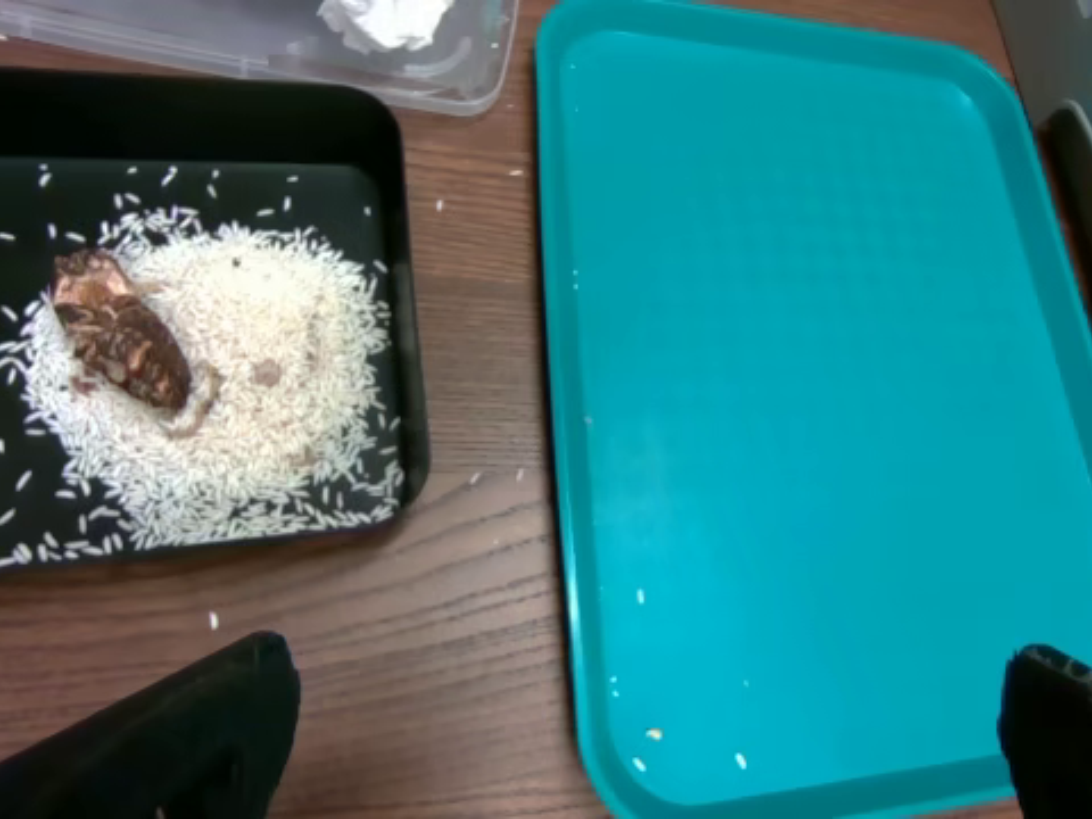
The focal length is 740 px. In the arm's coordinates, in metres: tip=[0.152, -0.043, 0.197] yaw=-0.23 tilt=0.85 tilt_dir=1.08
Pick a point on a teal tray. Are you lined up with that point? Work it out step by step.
Teal tray: pixel (856, 515)
Going straight down, the gripper lands at: (493, 681)
Offset right in the picture ~ 0.161 m
Offset up in the picture ~ 0.076 m
Picture right, in the arm's axes = (cos(yaw), sin(yaw)) = (cos(-0.23), sin(-0.23)) = (0.974, -0.228)
Picture up, in the arm's axes = (-sin(yaw), cos(yaw)) = (0.228, 0.974)
Move = offset right * picture right + offset up * picture up = 0.161 * (0.974, -0.228) + 0.076 * (0.228, 0.974) = (0.174, 0.037) m
New position = tip + move = (0.152, -0.043) + (0.174, 0.037) = (0.326, -0.006) m
Distance to move = sqrt(0.174**2 + 0.037**2) = 0.178 m
Lined up (within 0.02 m)? 0.178 >= 0.02, so no
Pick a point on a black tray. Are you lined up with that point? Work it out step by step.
Black tray: pixel (83, 123)
Going straight down, the gripper lands at: (493, 681)
Offset right in the picture ~ -0.176 m
Offset up in the picture ~ 0.201 m
Picture right, in the arm's axes = (cos(yaw), sin(yaw)) = (cos(-0.23), sin(-0.23)) = (0.974, -0.228)
Picture up, in the arm's axes = (-sin(yaw), cos(yaw)) = (0.228, 0.974)
Move = offset right * picture right + offset up * picture up = -0.176 * (0.974, -0.228) + 0.201 * (0.228, 0.974) = (-0.126, 0.236) m
New position = tip + move = (0.152, -0.043) + (-0.126, 0.236) = (0.026, 0.193) m
Distance to move = sqrt((-0.126)**2 + 0.236**2) = 0.268 m
Lined up (within 0.02 m)? 0.268 >= 0.02, so no
